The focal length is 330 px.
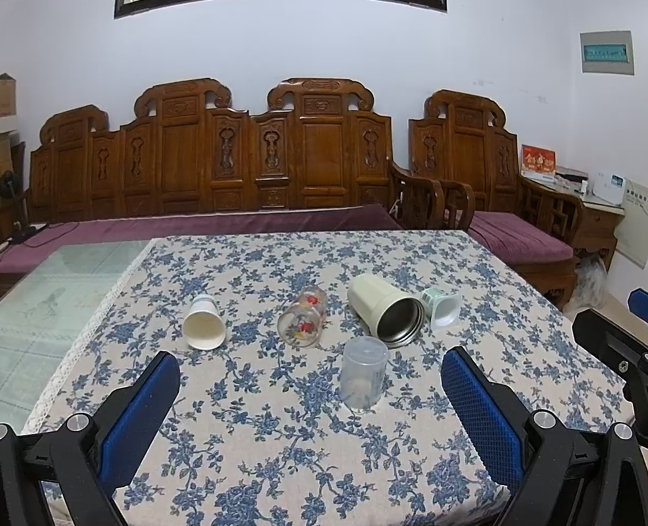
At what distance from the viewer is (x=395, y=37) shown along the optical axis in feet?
4.56

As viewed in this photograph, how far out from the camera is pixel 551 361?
455 mm

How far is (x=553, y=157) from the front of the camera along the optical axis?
1.60m

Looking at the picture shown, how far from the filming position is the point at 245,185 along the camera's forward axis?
151.2cm

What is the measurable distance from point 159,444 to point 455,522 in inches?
14.15

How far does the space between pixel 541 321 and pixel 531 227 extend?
1.07 meters

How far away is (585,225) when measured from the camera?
1183 millimetres

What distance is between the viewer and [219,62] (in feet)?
4.45

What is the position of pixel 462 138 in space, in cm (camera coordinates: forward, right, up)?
(158.0, 76.2, 67.6)

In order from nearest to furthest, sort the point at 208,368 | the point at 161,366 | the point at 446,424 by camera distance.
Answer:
the point at 161,366
the point at 446,424
the point at 208,368

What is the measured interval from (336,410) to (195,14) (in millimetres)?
1809

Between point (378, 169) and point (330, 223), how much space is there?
0.44m

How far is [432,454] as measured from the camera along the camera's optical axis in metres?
0.33

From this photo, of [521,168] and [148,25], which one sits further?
[521,168]

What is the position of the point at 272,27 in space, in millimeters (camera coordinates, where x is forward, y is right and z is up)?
(1313, -244, 1177)

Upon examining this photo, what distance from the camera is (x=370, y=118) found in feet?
4.98

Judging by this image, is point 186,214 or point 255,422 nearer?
point 255,422

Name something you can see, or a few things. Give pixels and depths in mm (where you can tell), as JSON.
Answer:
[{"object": "table", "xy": [259, 484], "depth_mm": 289}, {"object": "clear plastic cup", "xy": [363, 372]}, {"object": "small white-green cup", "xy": [443, 306], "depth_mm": 548}, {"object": "carved wooden sofa", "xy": [259, 165], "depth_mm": 1514}, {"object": "cream steel tumbler", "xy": [385, 306], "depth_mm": 476}, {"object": "white paper cup", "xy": [203, 322], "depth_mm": 476}]
